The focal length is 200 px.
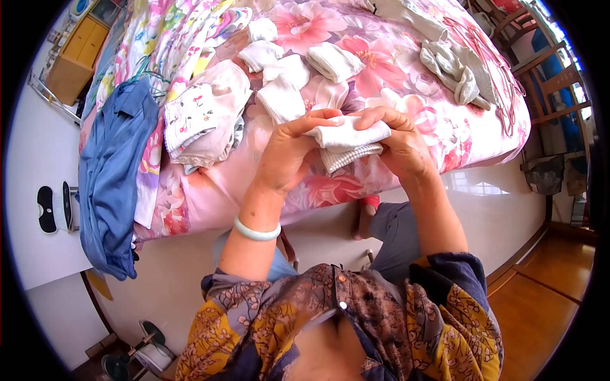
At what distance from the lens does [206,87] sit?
0.295 m

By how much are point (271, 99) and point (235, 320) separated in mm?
346

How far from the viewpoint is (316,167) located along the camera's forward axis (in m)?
0.320

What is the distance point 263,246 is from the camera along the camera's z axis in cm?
29.9

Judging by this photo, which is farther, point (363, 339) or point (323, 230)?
point (323, 230)

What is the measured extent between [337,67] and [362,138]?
178 mm

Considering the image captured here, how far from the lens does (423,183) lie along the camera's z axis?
24.5cm

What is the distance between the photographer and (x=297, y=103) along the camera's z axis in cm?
30.8

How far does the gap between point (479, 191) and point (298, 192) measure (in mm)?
2725

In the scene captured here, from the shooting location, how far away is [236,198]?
328 mm

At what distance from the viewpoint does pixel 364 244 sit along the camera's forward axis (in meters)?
0.800

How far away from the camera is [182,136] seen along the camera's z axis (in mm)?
269

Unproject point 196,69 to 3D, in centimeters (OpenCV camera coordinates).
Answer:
(-24.6, -26.8, 34.2)

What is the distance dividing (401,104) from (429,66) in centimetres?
13.5

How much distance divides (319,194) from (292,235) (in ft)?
1.865

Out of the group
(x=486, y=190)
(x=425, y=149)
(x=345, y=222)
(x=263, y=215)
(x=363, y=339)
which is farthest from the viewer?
(x=486, y=190)

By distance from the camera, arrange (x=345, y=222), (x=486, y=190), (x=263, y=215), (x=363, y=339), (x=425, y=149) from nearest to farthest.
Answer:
1. (x=363, y=339)
2. (x=425, y=149)
3. (x=263, y=215)
4. (x=345, y=222)
5. (x=486, y=190)

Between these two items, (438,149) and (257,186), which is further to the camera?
(438,149)

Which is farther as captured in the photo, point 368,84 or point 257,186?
point 368,84

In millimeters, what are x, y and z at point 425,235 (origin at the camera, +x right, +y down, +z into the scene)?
(211, 85, 282)

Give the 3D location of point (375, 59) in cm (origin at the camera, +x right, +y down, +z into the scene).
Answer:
(14.9, -26.1, 32.1)

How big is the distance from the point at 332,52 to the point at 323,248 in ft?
2.465

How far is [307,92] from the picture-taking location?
33.3 centimetres
